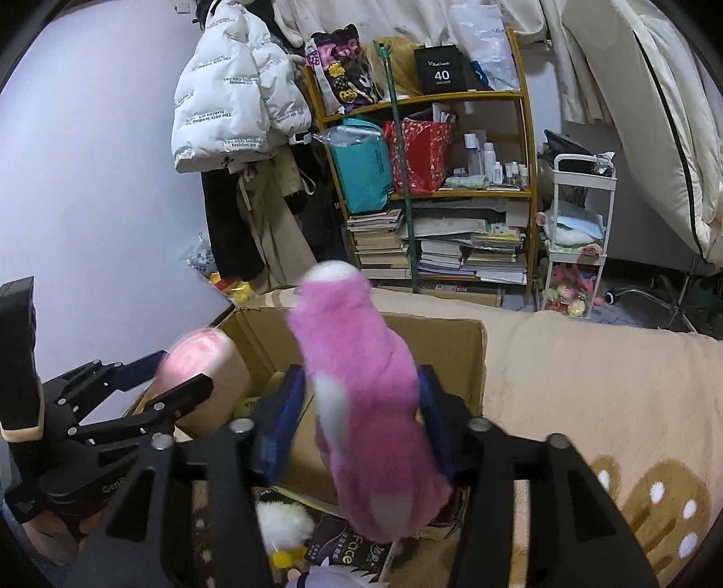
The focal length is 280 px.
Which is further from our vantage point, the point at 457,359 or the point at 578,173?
the point at 578,173

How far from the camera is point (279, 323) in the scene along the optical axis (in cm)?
27.5

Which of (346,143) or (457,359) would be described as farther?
(346,143)

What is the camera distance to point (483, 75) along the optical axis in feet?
1.873

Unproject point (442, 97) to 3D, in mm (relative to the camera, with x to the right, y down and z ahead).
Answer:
(244, -604, 646)

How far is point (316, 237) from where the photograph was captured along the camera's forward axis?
110.7 centimetres

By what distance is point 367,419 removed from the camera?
0.077m

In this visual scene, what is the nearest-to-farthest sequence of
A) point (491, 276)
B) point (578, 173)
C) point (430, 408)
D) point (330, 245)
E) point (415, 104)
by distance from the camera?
point (430, 408) < point (578, 173) < point (415, 104) < point (491, 276) < point (330, 245)

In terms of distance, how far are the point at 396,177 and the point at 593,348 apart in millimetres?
782

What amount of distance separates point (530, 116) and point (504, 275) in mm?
563

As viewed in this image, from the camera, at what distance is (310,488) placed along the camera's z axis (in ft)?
0.696

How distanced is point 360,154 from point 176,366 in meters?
0.812

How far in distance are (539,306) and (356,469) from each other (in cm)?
97.8

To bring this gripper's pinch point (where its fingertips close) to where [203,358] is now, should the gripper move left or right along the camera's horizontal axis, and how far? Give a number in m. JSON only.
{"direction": "left", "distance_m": 0.117}

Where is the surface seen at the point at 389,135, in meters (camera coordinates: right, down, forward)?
(0.093, -0.526, 0.778)

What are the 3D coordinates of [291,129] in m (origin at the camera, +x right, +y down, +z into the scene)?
(-0.221, -0.547, 0.755)

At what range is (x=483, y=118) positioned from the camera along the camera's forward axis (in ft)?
2.705

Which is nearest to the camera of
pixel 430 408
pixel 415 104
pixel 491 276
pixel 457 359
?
pixel 430 408

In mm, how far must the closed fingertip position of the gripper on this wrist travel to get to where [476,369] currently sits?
102

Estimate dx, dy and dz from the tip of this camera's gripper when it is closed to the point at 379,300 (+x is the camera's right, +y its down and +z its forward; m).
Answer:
(0.030, -0.037, 0.325)

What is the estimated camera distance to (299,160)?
38.81 inches

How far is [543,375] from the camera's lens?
25.2 centimetres

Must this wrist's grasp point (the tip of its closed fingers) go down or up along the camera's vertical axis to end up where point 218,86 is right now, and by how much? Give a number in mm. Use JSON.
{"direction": "up", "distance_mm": 633}

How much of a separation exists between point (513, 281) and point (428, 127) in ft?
1.964

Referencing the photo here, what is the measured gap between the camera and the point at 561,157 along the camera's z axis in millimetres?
490

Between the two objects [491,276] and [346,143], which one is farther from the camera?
[491,276]

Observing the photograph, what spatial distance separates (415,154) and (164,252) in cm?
102.3
